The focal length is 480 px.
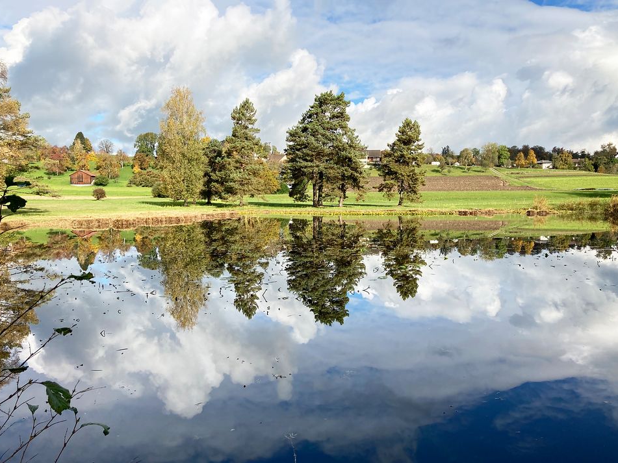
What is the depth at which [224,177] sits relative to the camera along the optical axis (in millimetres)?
55191

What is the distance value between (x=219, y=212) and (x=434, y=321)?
37.7 m

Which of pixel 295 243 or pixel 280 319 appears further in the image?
pixel 295 243

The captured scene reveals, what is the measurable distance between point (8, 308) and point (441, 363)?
10.4m

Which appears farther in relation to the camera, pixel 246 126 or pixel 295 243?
pixel 246 126

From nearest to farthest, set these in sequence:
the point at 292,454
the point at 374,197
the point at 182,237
the point at 292,454, the point at 182,237, the point at 374,197

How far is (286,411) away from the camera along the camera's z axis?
720cm

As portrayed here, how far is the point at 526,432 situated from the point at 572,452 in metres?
0.64

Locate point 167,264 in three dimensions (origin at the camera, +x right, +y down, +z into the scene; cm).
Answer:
(-575, 134, 1958)

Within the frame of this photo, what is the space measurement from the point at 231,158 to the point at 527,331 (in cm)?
4753

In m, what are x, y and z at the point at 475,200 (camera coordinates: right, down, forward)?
(22.32, -4.10, 64.22)

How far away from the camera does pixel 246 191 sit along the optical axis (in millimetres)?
54564

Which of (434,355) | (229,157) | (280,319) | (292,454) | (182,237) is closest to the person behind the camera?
(292,454)

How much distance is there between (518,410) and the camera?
718 cm

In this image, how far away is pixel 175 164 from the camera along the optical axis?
5401 centimetres

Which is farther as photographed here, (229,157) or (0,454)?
(229,157)

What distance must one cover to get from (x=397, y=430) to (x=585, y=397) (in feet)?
10.9

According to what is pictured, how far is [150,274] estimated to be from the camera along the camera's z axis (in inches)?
707

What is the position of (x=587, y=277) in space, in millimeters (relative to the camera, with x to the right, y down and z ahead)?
(9714, 1606, 16626)

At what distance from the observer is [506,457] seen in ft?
19.5

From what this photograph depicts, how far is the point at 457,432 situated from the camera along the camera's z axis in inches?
257

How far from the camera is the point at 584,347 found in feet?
32.2

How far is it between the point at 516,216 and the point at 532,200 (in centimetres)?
1828
